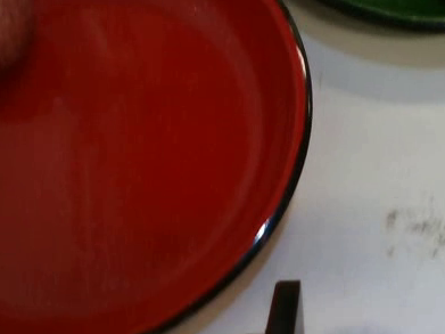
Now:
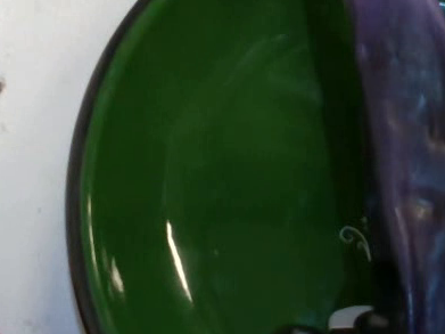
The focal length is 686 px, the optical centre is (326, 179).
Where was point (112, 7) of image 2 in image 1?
out of view
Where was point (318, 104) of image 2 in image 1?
out of view
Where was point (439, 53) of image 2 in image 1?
out of view
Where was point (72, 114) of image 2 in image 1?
out of view
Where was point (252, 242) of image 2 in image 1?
out of view
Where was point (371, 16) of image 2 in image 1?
out of view
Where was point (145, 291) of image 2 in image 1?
out of view
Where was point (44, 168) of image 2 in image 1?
out of view
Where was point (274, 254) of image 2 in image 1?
out of view
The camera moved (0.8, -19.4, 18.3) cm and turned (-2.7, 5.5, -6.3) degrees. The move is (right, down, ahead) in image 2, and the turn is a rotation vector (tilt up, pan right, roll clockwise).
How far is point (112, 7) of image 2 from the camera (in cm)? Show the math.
Match in image 1: out of view, so can't triangulate
Depth ≈ 25.4 cm
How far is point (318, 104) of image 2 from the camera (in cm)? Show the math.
Match in image 1: out of view, so can't triangulate
Depth ≈ 24.3 cm
